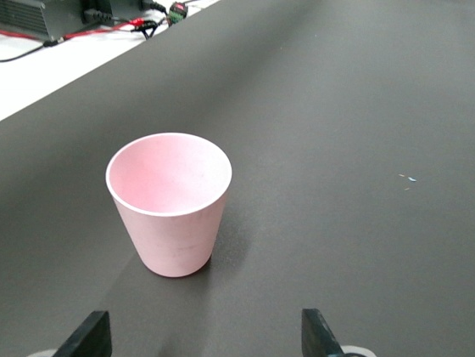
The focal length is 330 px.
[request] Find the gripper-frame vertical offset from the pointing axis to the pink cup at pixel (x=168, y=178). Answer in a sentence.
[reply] It's 3.0 in up.
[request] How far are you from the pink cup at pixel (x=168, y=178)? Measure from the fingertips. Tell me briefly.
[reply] 4.7 in, roughly.
